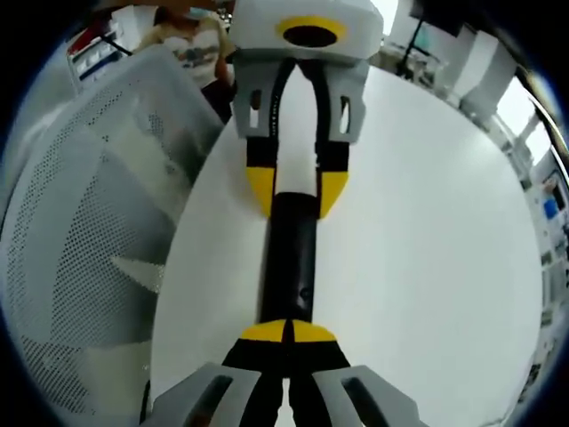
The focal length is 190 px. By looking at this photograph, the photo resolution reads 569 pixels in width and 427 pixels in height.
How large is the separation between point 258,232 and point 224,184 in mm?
64

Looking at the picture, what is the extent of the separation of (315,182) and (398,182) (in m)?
0.108

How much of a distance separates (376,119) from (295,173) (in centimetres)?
19.2

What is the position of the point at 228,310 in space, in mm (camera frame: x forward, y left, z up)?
(139, 48, -66)

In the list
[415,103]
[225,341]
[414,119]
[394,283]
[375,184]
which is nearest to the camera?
[225,341]

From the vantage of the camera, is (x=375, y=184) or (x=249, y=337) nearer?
(x=249, y=337)

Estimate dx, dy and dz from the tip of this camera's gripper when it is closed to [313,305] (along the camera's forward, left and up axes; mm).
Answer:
(15, -10, -7)

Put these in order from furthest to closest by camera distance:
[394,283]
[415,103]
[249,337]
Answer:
[415,103] → [394,283] → [249,337]

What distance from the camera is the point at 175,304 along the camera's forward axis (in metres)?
0.136

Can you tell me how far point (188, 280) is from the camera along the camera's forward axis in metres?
0.145

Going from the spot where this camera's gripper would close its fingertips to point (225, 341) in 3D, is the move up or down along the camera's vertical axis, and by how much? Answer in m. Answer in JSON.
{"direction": "down", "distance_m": 0.036}

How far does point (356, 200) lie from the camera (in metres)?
0.182

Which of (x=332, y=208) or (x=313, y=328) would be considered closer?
(x=313, y=328)

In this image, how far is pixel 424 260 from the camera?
16.2 cm

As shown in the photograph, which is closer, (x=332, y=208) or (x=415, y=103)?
(x=332, y=208)

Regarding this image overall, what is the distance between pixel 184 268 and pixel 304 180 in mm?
144

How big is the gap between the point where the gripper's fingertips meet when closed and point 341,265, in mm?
53

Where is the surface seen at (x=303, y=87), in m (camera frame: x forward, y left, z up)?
(0.268, -0.030, 0.254)

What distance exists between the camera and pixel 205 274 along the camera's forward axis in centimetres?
14.8

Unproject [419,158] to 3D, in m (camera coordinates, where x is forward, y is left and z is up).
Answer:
(0.219, -0.201, 0.107)

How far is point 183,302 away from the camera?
0.137 m

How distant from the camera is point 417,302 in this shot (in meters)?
0.145

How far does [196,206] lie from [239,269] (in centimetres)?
7.7

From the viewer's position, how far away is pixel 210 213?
0.169m

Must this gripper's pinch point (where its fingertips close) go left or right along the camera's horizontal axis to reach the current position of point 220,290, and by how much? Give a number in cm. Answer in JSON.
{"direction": "left", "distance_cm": 6.7}

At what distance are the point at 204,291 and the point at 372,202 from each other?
7.19 inches

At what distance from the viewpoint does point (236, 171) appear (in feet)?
0.615
